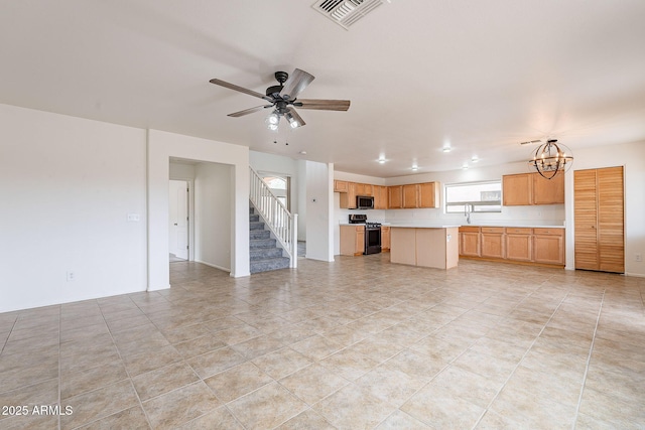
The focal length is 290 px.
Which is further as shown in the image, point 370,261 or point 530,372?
point 370,261

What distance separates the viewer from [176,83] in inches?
116

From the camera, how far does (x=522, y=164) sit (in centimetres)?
723

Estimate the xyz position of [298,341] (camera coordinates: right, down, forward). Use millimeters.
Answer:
(-222, 1191, 2688)

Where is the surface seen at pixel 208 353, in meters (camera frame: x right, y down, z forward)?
(-0.98, 1.19, 2.46)

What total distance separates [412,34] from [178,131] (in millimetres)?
3900

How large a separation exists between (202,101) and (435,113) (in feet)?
9.71

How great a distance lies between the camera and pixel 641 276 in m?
5.36

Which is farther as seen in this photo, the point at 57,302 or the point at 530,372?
the point at 57,302

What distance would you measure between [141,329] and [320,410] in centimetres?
226

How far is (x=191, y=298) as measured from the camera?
13.4 feet

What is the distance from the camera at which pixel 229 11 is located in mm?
1922

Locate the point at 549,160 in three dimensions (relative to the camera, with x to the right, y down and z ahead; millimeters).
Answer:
(4310, -1032, 5434)

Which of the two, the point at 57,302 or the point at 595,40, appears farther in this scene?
the point at 57,302

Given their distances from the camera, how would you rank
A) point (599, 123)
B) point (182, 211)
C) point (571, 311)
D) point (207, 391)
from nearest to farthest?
point (207, 391), point (571, 311), point (599, 123), point (182, 211)

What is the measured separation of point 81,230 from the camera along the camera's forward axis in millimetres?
4023

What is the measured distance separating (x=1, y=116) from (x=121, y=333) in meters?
3.13

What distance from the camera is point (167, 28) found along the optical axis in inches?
82.5

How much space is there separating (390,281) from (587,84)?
3654mm

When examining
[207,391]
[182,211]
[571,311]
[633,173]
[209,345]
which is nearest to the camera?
[207,391]

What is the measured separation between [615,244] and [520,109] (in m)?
4.19

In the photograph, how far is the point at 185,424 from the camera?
1.62 meters

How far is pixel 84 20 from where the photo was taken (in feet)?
6.57
